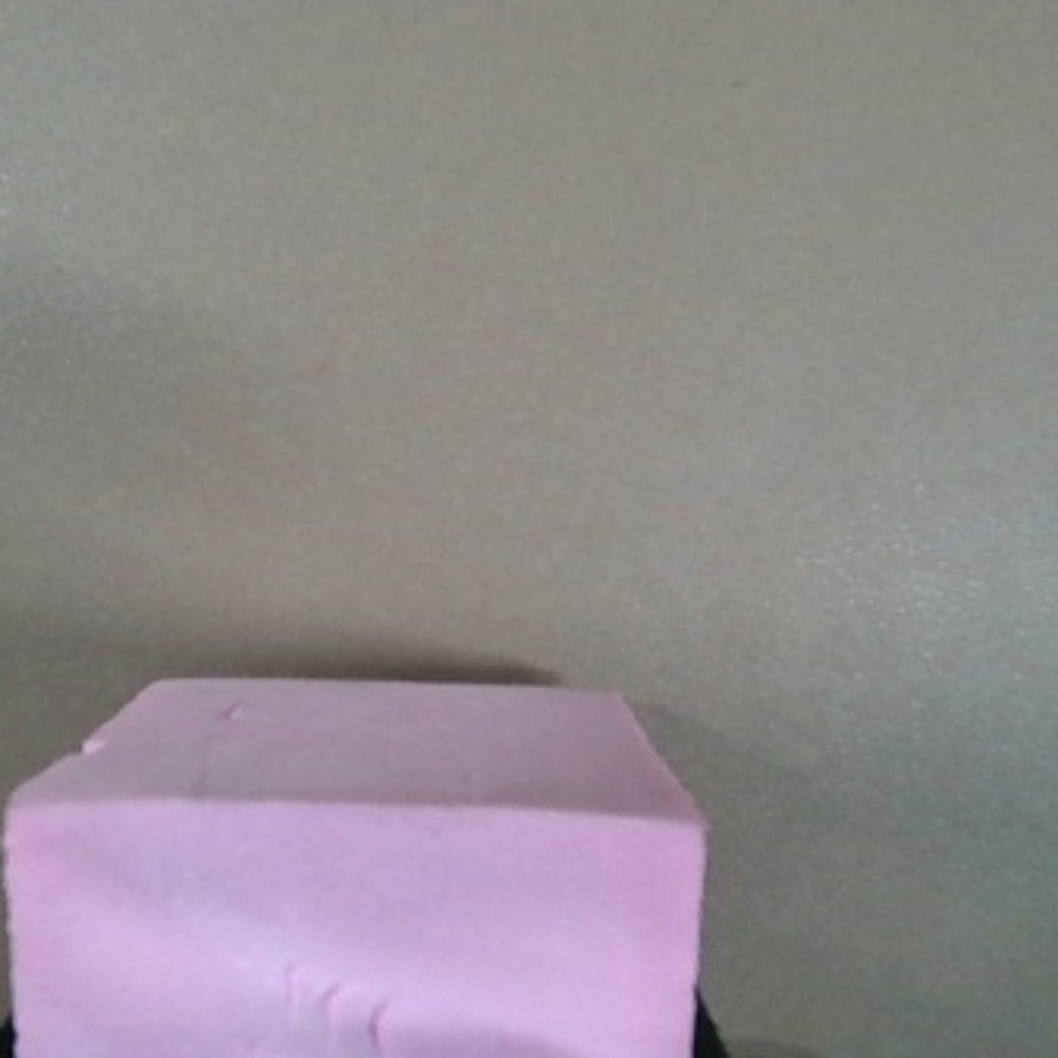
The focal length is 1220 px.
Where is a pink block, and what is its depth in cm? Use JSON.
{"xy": [359, 937], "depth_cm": 10.7}
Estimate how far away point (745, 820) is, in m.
0.181
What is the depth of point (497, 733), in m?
0.139
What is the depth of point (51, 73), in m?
0.169
